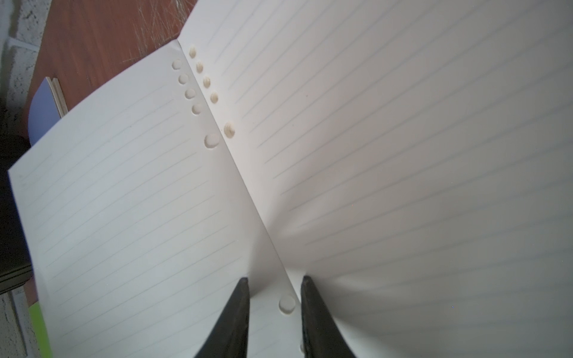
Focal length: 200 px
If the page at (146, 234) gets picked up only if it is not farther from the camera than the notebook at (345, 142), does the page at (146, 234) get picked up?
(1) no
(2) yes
(1) no
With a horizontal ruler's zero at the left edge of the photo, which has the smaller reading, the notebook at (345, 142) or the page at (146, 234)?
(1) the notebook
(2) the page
(2) the page
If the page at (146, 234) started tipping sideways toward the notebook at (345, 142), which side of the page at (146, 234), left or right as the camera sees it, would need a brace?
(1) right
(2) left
(1) right
